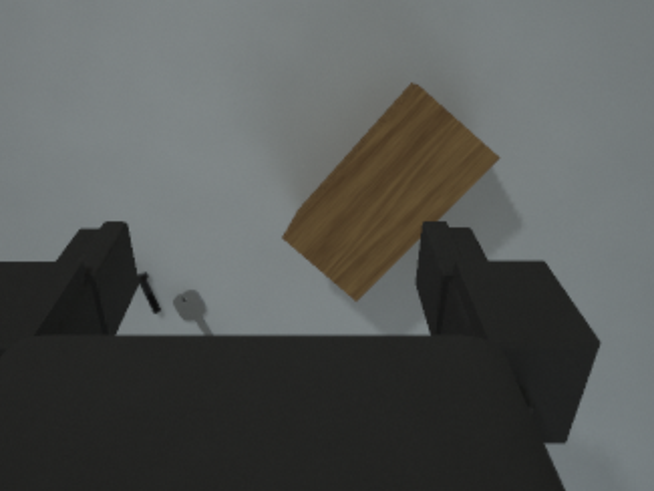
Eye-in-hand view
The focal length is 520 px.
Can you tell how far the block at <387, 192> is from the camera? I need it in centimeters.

27.0 cm

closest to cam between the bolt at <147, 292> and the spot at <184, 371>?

the spot at <184, 371>

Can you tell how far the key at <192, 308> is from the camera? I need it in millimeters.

369 mm

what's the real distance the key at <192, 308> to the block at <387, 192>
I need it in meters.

0.176 m

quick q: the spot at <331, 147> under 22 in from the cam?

yes

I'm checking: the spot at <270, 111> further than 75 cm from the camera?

no

